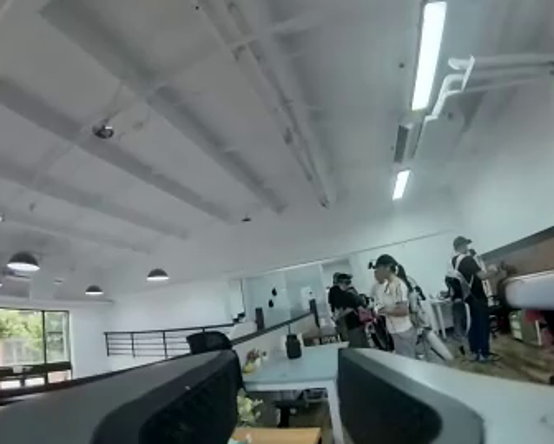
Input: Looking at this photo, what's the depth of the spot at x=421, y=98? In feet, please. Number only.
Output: 7.0
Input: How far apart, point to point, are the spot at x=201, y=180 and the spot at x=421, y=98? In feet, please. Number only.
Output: 13.2
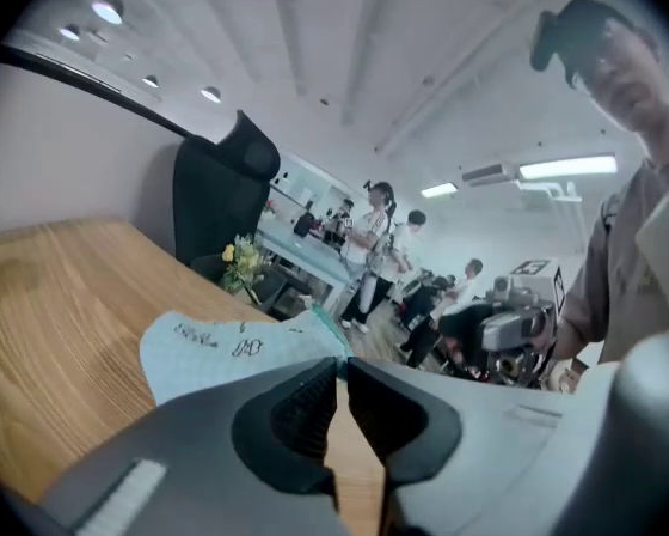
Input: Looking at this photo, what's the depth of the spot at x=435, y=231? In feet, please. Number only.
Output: 17.0
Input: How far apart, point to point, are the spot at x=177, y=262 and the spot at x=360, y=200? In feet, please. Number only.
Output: 17.0
